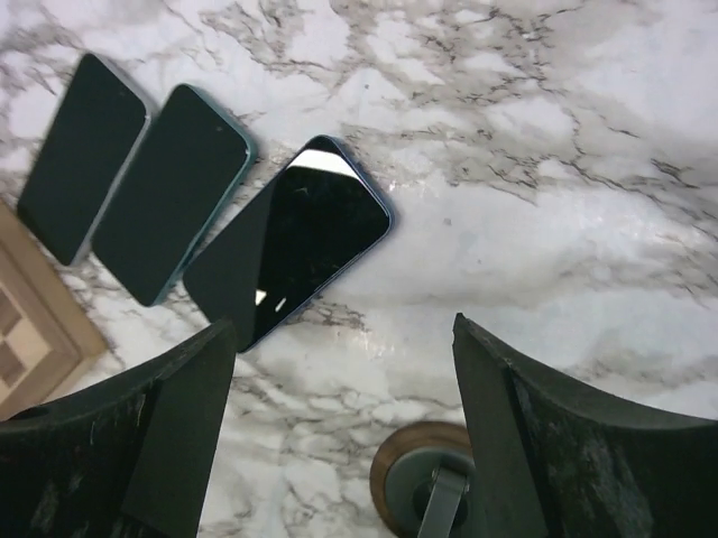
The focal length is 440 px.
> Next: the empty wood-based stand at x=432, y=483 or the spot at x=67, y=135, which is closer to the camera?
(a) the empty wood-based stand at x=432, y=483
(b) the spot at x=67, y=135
a
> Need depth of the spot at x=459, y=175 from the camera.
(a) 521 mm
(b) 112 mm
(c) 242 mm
c
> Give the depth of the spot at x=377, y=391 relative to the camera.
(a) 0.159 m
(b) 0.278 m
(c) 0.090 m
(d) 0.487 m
b
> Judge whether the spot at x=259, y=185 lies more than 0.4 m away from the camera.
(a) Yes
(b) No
b
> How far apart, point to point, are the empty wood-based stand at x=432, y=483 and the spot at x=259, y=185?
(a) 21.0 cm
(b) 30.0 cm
a
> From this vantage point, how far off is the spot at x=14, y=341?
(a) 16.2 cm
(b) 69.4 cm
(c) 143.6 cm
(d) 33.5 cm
d
